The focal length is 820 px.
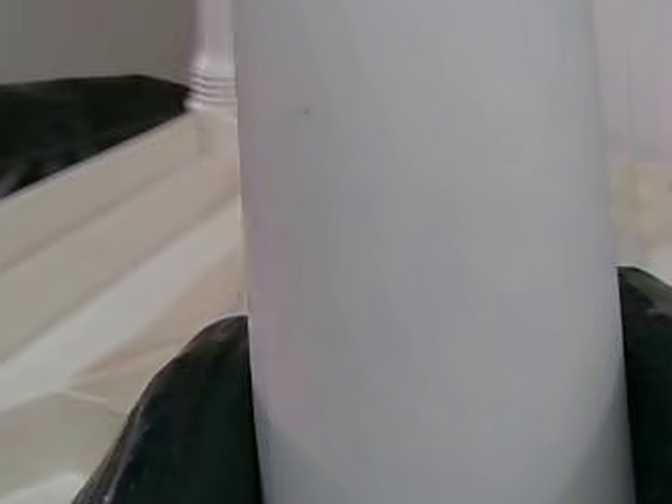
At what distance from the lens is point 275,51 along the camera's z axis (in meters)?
0.075

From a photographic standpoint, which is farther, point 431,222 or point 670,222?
point 670,222

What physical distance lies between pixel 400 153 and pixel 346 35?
11 mm

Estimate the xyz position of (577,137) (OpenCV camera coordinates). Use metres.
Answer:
(0.022, -0.010, 0.073)

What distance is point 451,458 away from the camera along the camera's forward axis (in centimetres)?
6.5

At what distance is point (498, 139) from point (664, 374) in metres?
0.025

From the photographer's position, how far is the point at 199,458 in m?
0.067

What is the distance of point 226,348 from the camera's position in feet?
0.266

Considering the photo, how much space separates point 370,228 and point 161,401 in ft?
0.080

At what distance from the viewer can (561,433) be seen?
0.221 feet

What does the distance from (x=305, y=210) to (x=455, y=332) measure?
17 mm

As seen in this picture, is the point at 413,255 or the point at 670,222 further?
the point at 670,222

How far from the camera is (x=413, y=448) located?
2.60 inches

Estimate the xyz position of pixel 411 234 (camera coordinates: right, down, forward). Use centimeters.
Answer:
(0.6, -0.1, 6.8)

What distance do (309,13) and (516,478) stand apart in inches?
1.70

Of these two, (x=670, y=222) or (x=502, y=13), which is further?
(x=670, y=222)

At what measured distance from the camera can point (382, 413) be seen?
67mm

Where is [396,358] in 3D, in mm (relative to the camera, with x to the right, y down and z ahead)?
(5, 9, 67)

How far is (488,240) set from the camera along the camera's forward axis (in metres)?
0.068

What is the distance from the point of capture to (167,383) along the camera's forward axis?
0.253 feet

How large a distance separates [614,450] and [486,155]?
0.092 feet
